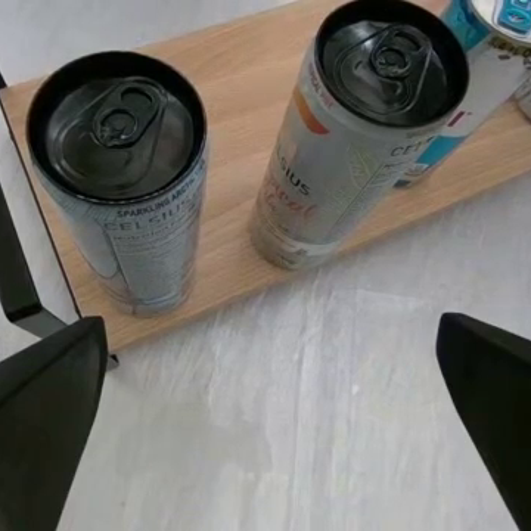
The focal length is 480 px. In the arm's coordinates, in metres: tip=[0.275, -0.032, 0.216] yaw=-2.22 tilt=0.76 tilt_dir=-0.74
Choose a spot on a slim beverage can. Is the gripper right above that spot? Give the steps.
Slim beverage can: at (512, 31)
Where the gripper would land: (215, 424)
Offset right in the picture ≈ 0.113 m
Offset up in the picture ≈ 0.145 m
Picture right, in the arm's axes = (cos(yaw), sin(yaw)) = (cos(-2.22), sin(-2.22)) = (-0.605, -0.797)
Picture up, in the arm's axes = (-sin(yaw), cos(yaw)) = (0.797, -0.605)
Move = offset right × picture right + offset up × picture up = 0.113 × (-0.605, -0.797) + 0.145 × (0.797, -0.605) = (0.047, -0.178) m
Target = tip + move = (0.275, -0.032) + (0.047, -0.178) = (0.322, -0.210) m
Distance to move = √(0.047² + (-0.178)²) = 0.184 m
Lined up (within 0.02 m)? 0.184 ≥ 0.02, so no
